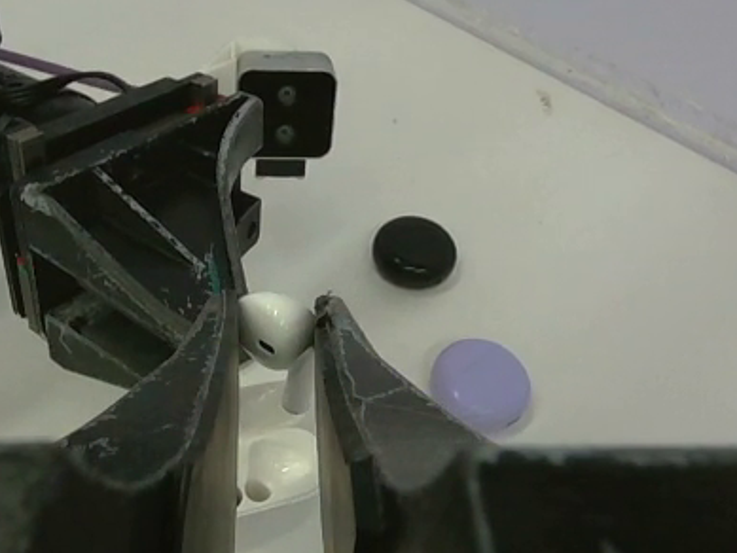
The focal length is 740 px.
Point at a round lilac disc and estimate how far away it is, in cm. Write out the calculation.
Pixel: (482, 383)
Opposite edges: (445, 348), (516, 419)
Apparent size = sqrt((516 - 445)**2 + (419 - 348)**2) = 100 px
Real size ~ 4.8 cm
Distance = focal length * real size / apparent size = 740 * 4.8 / 100 = 35.5 cm
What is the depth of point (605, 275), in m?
0.443
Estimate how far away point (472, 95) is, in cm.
56.9
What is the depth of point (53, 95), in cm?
27.4
